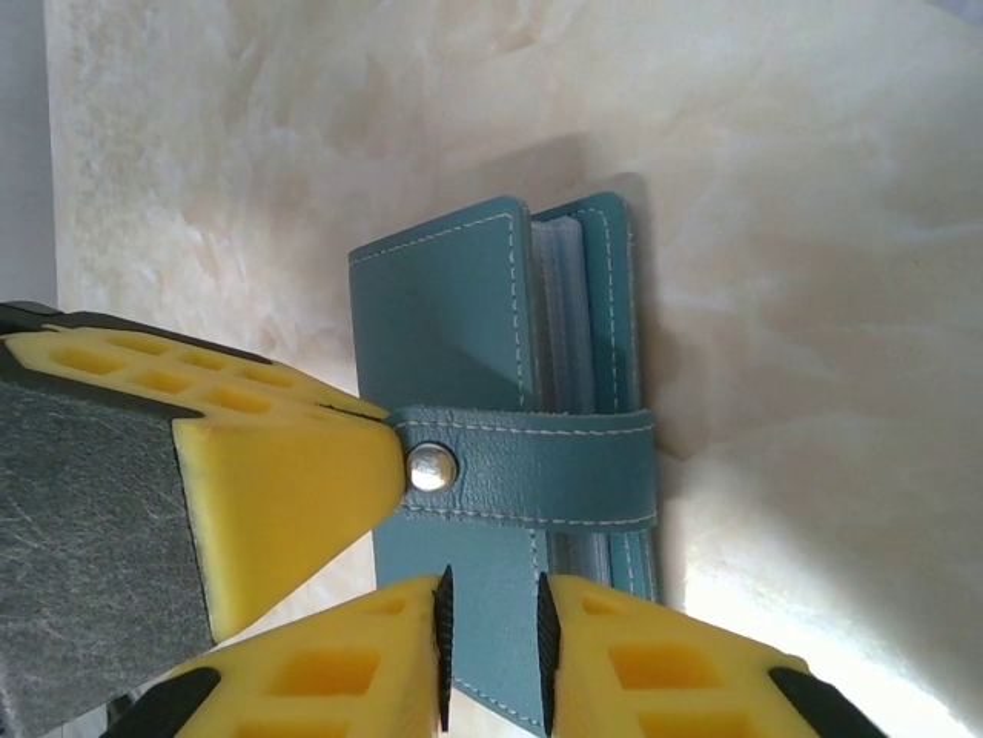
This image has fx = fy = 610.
Lateral offset, tool tip to the blue-grey leather strap at (533, 469)? Reply in plain English.
Measured sideways from the fingers, the position of the blue-grey leather strap at (533, 469) is 0.7 centimeters right.
Compute the x-y correction (tool frame, no approach) needed to point the gripper at the small metal snap. Reply in plain English.
Lining the jaws up with the small metal snap requires a translation of 1.1 centimeters left and 1.0 centimeters up.
How far from the camera would you say the blue-grey leather strap at (533, 469) is? Reply in plain English.
The distance from the camera to the blue-grey leather strap at (533, 469) is 10.5 centimeters.
